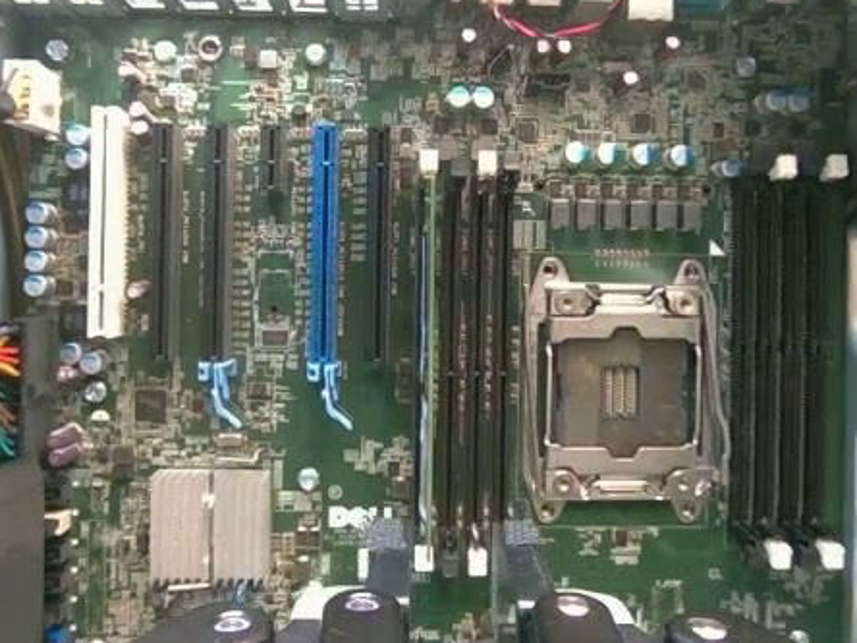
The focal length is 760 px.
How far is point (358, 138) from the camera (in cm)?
30.1
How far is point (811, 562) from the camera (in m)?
0.286
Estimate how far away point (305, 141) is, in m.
0.300
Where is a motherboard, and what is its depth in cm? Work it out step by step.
Position in the image: (446, 273)
Endpoints: (61, 323), (839, 313)
Span in the image = √((839 - 61)² + (323 - 313)²) = 778 px
Real span ≈ 30.8 cm
Distance = focal length · real span / span in the image = 760 · 30.8 / 778 = 30.1 cm
